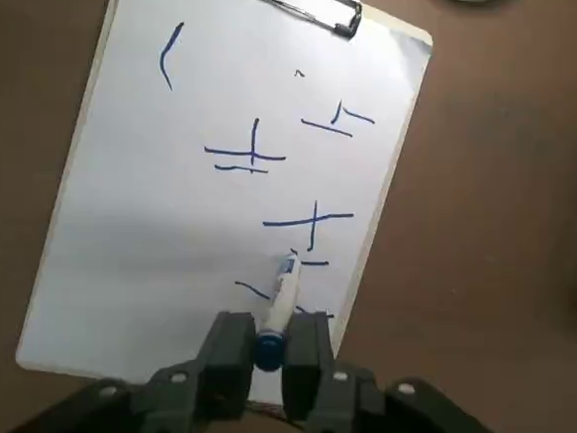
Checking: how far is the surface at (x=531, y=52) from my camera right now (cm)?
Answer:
30.8 centimetres.
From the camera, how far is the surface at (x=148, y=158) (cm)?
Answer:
25.7 centimetres.
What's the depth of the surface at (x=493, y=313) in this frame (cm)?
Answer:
33.2 centimetres.
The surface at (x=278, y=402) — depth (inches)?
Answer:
11.8 inches.
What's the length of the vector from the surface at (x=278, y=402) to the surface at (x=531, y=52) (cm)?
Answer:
35.1 centimetres.
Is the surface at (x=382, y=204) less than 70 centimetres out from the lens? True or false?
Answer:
True.
